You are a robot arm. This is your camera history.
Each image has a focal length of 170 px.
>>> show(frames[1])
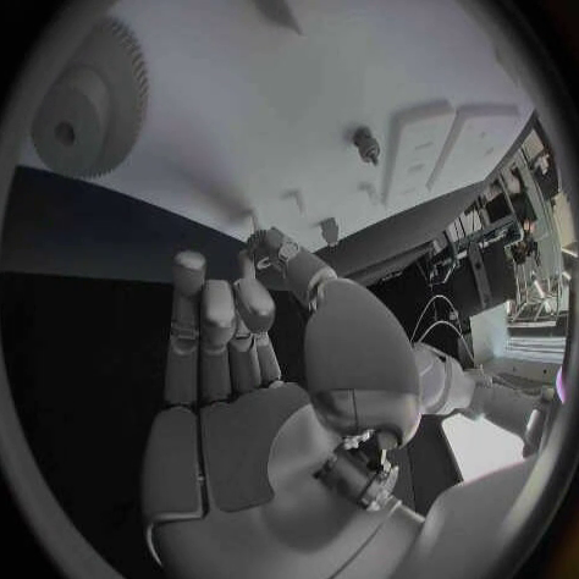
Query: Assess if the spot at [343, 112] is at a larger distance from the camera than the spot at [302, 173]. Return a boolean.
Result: False
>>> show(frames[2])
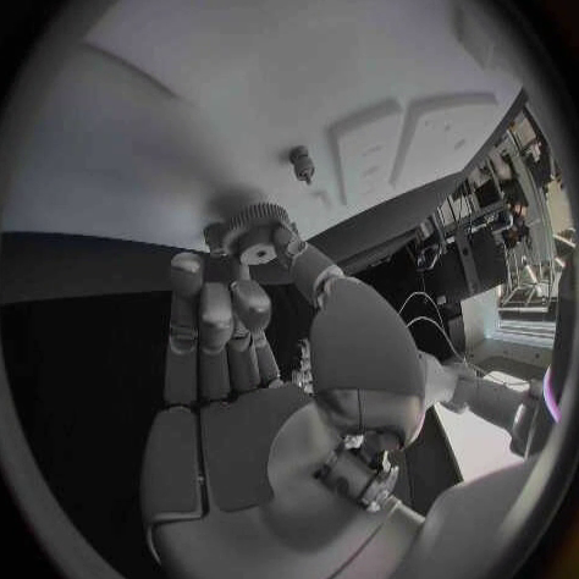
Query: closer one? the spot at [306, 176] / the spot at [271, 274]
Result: The spot at [306, 176].
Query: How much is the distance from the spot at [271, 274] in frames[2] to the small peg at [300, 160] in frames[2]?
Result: 34.3 centimeters.
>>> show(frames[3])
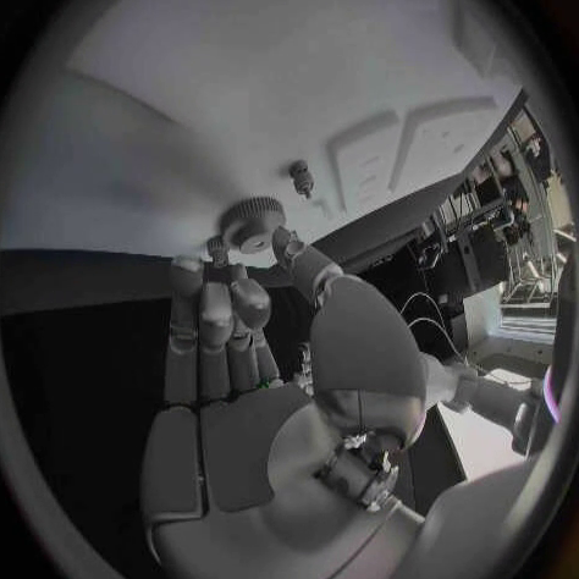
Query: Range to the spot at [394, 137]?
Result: 8.8 centimeters.
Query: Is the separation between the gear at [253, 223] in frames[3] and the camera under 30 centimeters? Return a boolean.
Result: True
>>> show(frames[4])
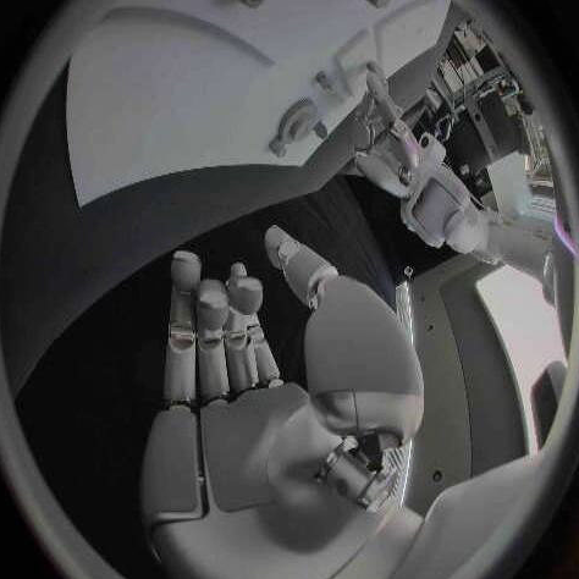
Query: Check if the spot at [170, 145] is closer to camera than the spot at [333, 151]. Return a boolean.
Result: True
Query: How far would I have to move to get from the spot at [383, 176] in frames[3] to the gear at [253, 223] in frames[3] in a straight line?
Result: 13.1 centimeters.
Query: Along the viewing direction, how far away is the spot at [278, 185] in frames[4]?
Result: 37.9 centimeters.
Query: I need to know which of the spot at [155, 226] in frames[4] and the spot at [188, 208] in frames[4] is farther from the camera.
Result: The spot at [188, 208] in frames[4].
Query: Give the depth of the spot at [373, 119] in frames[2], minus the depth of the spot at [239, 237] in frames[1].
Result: -9.2 centimeters.
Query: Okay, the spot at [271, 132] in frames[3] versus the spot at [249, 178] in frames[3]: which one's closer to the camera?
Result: The spot at [271, 132] in frames[3].
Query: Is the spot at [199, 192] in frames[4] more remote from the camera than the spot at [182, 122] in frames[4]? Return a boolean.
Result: True
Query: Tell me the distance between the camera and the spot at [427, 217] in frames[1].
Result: 28.3 centimeters.
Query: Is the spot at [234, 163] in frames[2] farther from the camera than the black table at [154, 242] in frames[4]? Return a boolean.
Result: False
